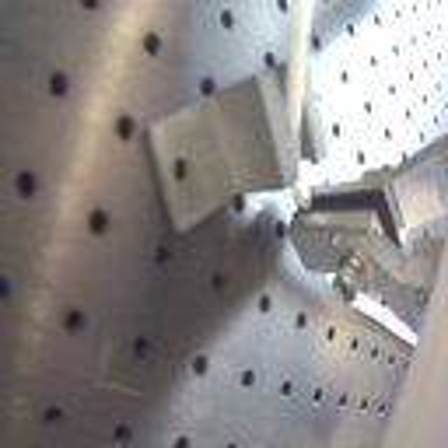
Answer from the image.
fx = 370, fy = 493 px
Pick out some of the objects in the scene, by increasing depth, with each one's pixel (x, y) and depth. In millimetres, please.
white cable: [295, 103], 119 mm
metal angle bracket: [236, 141], 129 mm

